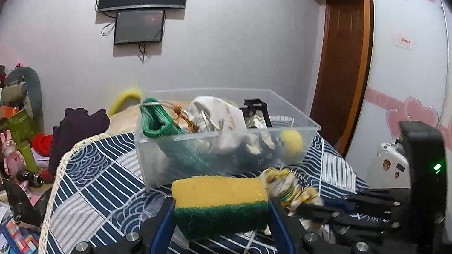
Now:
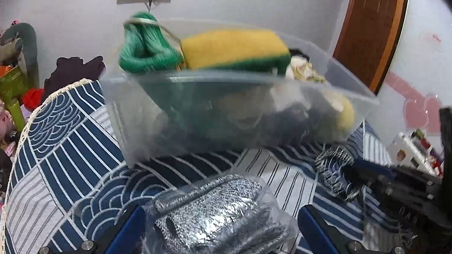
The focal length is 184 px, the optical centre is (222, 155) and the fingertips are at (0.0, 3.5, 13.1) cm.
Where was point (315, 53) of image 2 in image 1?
[272, 98]
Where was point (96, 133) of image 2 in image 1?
[121, 172]
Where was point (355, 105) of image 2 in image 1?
[302, 135]
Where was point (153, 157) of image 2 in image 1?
[161, 185]
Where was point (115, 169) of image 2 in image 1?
[138, 192]
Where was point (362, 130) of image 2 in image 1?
[321, 151]
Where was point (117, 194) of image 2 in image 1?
[140, 206]
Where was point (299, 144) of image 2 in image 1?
[258, 170]
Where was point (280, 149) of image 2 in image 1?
[243, 175]
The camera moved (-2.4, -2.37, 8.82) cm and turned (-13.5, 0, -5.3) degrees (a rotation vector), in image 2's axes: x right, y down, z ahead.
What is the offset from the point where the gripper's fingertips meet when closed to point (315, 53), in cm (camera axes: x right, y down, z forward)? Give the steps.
In image 1: (272, 98)
Lens distortion: too large to triangulate
Depth by eye ≈ 22.4 cm
Right of the camera ≈ 14.1 cm
Down from the camera ≈ -15.6 cm
Offset = (right, down, depth) - fingertips = (14.1, -15.6, 22.4) - (0.0, 3.5, 13.1) = (14.1, -19.1, 9.3) cm
Is that point where the fingertips would close? no
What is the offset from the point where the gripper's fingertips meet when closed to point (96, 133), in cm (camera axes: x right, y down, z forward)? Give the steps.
In image 1: (121, 172)
Lens distortion: too large to triangulate
Depth by eye ≈ 13.9 cm
Right of the camera ≈ -11.6 cm
Down from the camera ≈ -2.0 cm
Offset = (right, down, depth) - fingertips = (-11.6, -2.0, 13.9) - (0.0, 3.5, 13.1) = (-11.6, -5.5, 0.8) cm
Is that point where the fingertips would close? no
